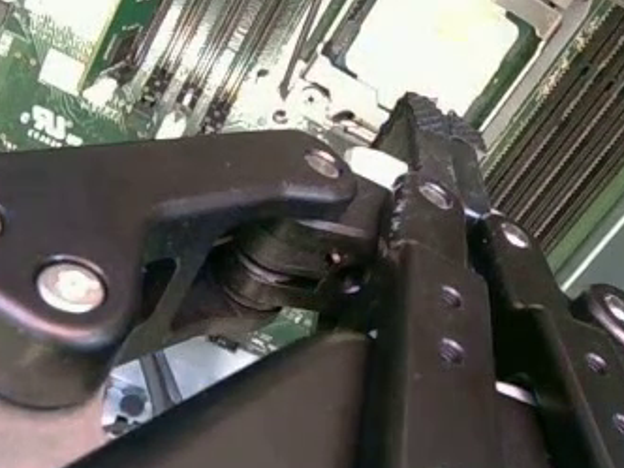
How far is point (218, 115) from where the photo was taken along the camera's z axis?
243 mm

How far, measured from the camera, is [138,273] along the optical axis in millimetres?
77

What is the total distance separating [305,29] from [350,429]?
0.173m

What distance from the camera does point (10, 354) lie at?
68 millimetres

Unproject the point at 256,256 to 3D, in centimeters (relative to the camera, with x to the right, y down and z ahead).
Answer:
(-0.8, 0.3, 10.8)

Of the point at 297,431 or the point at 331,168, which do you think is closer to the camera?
the point at 297,431

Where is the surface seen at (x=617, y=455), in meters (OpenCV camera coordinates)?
(0.032, 0.023, 0.076)

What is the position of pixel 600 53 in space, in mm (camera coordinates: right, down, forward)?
(91, -57, 227)

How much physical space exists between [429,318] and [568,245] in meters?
0.198

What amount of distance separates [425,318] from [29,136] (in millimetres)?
204

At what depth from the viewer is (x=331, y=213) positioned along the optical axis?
0.357 feet

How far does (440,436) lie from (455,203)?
0.060 meters

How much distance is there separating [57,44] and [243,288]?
0.525 feet

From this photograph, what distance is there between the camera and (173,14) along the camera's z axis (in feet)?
0.739

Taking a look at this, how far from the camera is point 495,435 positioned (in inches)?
2.89

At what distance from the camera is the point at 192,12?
0.738 ft

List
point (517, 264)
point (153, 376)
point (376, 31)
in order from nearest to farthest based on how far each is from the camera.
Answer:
point (517, 264) < point (376, 31) < point (153, 376)

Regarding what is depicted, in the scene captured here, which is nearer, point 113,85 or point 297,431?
point 297,431

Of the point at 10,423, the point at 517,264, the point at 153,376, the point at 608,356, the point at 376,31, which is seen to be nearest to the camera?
the point at 10,423

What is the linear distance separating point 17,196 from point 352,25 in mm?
162

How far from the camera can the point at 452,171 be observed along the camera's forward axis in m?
0.136

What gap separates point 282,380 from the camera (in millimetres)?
78

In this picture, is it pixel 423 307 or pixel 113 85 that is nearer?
pixel 423 307
